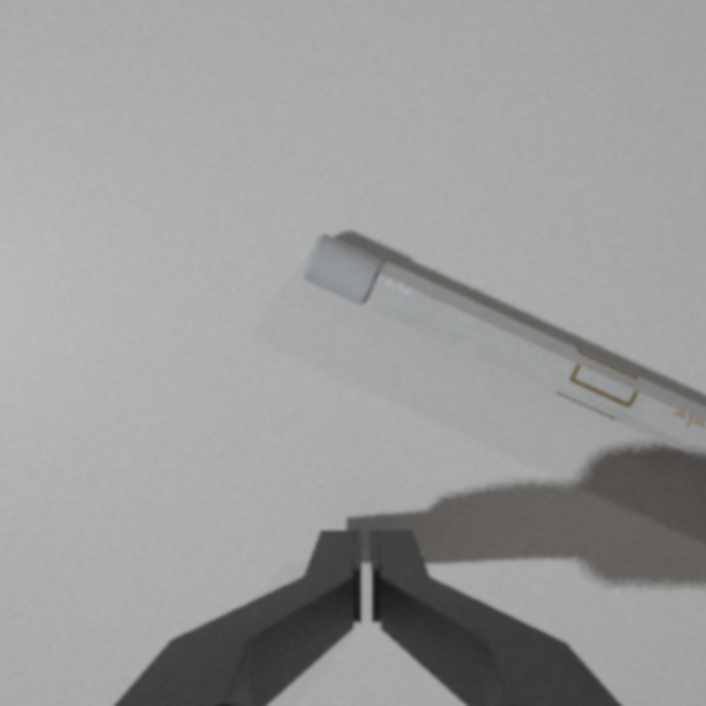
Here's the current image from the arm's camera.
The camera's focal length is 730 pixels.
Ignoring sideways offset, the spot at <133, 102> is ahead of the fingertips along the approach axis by 5 millimetres.
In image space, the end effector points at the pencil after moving up.
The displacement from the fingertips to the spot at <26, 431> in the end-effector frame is 79 millimetres left, 26 millimetres up and 8 millimetres forward.
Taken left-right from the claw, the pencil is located 47 millimetres right.
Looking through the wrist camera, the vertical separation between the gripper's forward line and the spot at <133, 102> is 98 millimetres up.
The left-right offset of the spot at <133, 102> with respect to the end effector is 50 millimetres left.
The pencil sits 151 millimetres from the camera.
